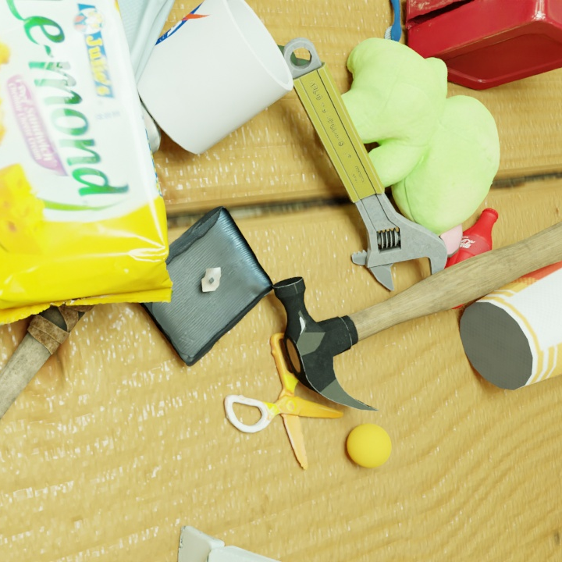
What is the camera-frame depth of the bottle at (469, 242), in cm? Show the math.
Edges: (486, 208), (454, 264)
True size across the line of sight ≈ 6.7 cm
Size in pixels = √((486 − 454)² + (264 − 208)²) = 64 px
Focal length ≈ 720 px
Depth = focal length × true size ÷ size in pixels = 720 × 6.7 ÷ 64 = 75.4 cm
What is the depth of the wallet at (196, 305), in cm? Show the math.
Edges: (157, 325), (250, 246)
True size across the line of sight ≈ 10.2 cm
Size in pixels = √((250 − 157)² + (325 − 246)²) = 122 px
Depth = focal length × true size ÷ size in pixels = 720 × 10.2 ÷ 122 = 60.2 cm
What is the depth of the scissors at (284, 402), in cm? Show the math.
Edges: (223, 399), (308, 463)
True size across the line of sight ≈ 9.4 cm
Size in pixels = √((308 − 223)² + (463 − 399)²) = 106 px
Depth = focal length × true size ÷ size in pixels = 720 × 9.4 ÷ 106 = 63.8 cm
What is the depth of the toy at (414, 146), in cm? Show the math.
Edges: (348, 56), (483, 201)
True size across the line of sight ≈ 18.8 cm
Size in pixels = √((483 − 348)² + (201 − 56)²) = 198 px
Depth = focal length × true size ÷ size in pixels = 720 × 18.8 ÷ 198 = 68.4 cm
